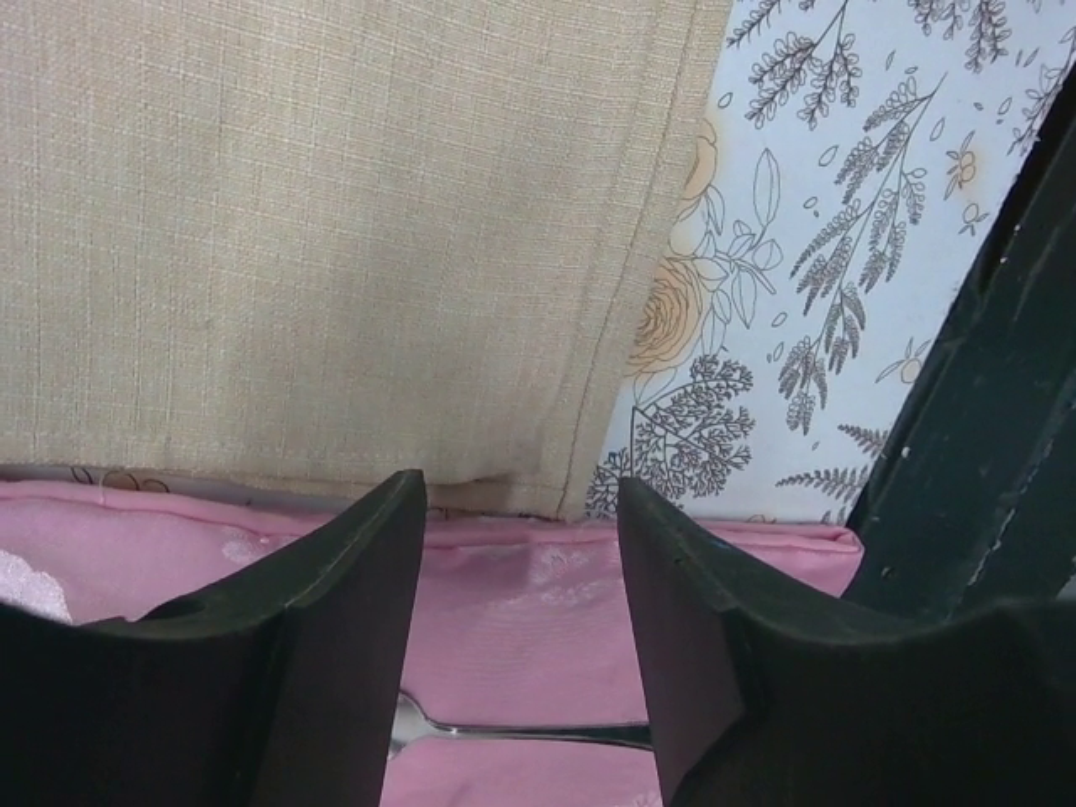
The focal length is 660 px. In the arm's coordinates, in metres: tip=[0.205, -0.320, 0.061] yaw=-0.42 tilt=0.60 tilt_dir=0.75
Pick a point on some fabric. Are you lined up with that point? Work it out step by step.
Fabric: at (327, 244)
Where the gripper would land if lowered straight down: (482, 426)
Gap right in the image: about -0.037 m
Gap up in the image: about 0.051 m
Image right, in the arm's axes = (cos(yaw), sin(yaw)) = (cos(-0.42), sin(-0.42)) = (0.913, -0.408)
Image up, in the arm's axes = (-sin(yaw), cos(yaw)) = (0.408, 0.913)
Move = gap right * image right + gap up * image up = -0.037 * (0.913, -0.408) + 0.051 * (0.408, 0.913) = (-0.013, 0.062) m
New position = tip + move = (0.205, -0.320) + (-0.013, 0.062) = (0.192, -0.258) m
Length of the move = sqrt((-0.013)^2 + 0.062^2) = 0.063 m
Lined up (within 0.02 m)? 0.063 >= 0.02, so no
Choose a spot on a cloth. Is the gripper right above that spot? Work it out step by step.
Cloth: at (522, 626)
Where the gripper would land if lowered straight down: (482, 426)
Gap right in the image: about 0.009 m
Gap up in the image: about -0.063 m
Image right, in the arm's axes = (cos(yaw), sin(yaw)) = (cos(-0.42), sin(-0.42)) = (0.913, -0.408)
Image up, in the arm's axes = (-sin(yaw), cos(yaw)) = (0.408, 0.913)
Move = gap right * image right + gap up * image up = 0.009 * (0.913, -0.408) + (-0.063) * (0.408, 0.913) = (-0.017, -0.061) m
New position = tip + move = (0.205, -0.320) + (-0.017, -0.061) = (0.188, -0.381) m
Length of the move = sqrt((-0.017)^2 + (-0.061)^2) = 0.063 m
Lined up (within 0.02 m)? 0.063 >= 0.02, so no
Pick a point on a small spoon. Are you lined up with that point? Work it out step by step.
Small spoon: at (412, 723)
Where the gripper would land if lowered straight down: (482, 426)
Gap right in the image: about -0.025 m
Gap up in the image: about -0.099 m
Image right, in the arm's axes = (cos(yaw), sin(yaw)) = (cos(-0.42), sin(-0.42)) = (0.913, -0.408)
Image up, in the arm's axes = (-sin(yaw), cos(yaw)) = (0.408, 0.913)
Move = gap right * image right + gap up * image up = -0.025 * (0.913, -0.408) + (-0.099) * (0.408, 0.913) = (-0.063, -0.080) m
New position = tip + move = (0.205, -0.320) + (-0.063, -0.080) = (0.142, -0.400) m
Length of the move = sqrt((-0.063)^2 + (-0.080)^2) = 0.102 m
Lined up (within 0.02 m)? 0.102 >= 0.02, so no
